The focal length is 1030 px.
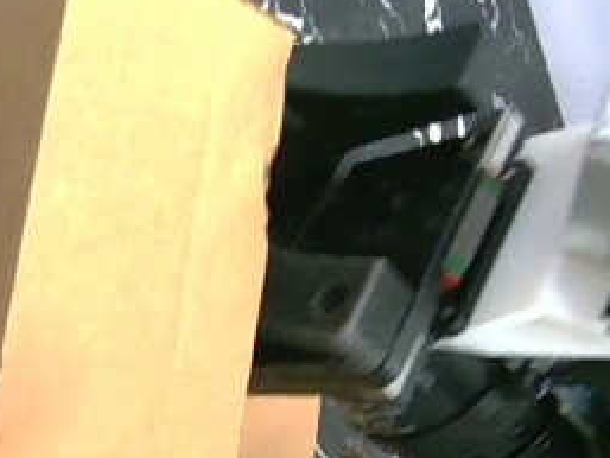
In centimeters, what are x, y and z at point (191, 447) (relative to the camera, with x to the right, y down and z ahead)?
(-2.2, 4.2, 19.8)

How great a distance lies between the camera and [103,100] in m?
0.19

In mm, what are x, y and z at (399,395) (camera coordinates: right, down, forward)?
(19, 35, 226)

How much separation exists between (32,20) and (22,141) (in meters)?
0.03

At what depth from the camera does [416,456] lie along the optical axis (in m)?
0.29

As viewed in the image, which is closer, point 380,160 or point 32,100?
point 32,100

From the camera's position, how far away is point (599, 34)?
0.73 m

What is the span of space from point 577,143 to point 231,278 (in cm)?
8.7

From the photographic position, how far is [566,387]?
11.31 inches

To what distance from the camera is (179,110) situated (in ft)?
0.68

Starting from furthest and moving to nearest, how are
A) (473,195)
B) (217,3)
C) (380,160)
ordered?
(380,160) > (473,195) > (217,3)

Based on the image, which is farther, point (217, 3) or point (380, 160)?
point (380, 160)

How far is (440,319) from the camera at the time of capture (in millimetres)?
237

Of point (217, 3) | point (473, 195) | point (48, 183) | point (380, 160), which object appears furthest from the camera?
point (380, 160)

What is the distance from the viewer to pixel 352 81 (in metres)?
0.26

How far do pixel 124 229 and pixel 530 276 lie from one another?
89 mm

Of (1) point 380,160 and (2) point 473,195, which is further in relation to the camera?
(1) point 380,160

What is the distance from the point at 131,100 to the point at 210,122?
0.069ft

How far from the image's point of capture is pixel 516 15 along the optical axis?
2.290ft

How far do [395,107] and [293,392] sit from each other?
7.1cm

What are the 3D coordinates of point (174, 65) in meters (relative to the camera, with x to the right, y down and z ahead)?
(-0.026, -0.032, 0.206)

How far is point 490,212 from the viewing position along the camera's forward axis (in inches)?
9.68

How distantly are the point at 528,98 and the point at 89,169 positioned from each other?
54.9 centimetres
